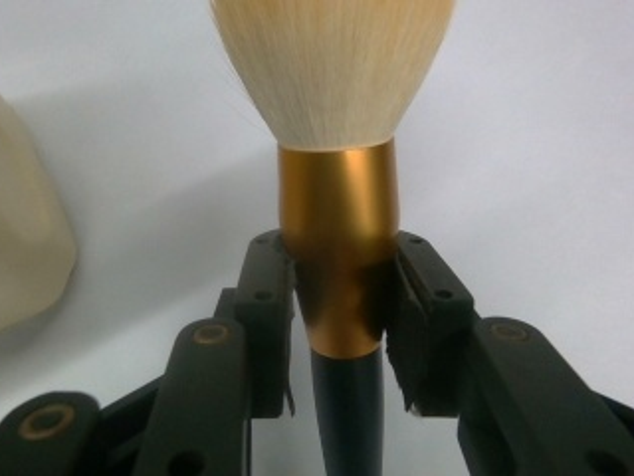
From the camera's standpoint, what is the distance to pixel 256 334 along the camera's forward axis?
74 millimetres

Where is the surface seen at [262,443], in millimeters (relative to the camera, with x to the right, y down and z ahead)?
(-20, 74, 154)

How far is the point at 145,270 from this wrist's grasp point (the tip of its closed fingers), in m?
0.08

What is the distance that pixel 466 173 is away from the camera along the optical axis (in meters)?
0.19

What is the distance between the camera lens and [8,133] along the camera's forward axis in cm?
12.7

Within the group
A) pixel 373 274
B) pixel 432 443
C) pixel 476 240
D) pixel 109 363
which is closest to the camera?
pixel 373 274

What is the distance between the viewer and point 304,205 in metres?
0.08

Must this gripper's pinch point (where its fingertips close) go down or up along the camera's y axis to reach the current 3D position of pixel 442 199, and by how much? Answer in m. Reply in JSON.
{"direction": "up", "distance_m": 0.024}

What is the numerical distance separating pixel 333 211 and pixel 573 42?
0.688 feet

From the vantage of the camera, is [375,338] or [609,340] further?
[609,340]

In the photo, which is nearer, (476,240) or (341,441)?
(341,441)

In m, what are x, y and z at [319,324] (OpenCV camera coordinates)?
(0.000, 0.018, 0.092)

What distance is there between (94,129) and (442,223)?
14.6cm

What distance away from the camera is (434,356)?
75 mm

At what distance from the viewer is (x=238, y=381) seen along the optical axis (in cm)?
5.9

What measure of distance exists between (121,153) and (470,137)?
149 mm

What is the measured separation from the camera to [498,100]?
0.671ft

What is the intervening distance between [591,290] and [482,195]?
2.55 inches

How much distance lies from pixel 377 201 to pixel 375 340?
0.03 metres

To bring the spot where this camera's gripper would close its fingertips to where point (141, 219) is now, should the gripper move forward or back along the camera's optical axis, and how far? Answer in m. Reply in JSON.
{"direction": "forward", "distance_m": 0.045}

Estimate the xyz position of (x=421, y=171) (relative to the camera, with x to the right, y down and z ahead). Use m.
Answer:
(0.045, -0.029, 0.189)

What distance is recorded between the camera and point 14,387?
0.14 meters

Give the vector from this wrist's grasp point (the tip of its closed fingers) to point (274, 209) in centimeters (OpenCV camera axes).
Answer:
(-2.1, -1.9, 5.7)

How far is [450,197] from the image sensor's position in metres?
0.19

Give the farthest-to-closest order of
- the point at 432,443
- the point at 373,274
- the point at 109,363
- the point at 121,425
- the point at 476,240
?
1. the point at 476,240
2. the point at 432,443
3. the point at 109,363
4. the point at 373,274
5. the point at 121,425

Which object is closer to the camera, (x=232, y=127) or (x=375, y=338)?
(x=375, y=338)
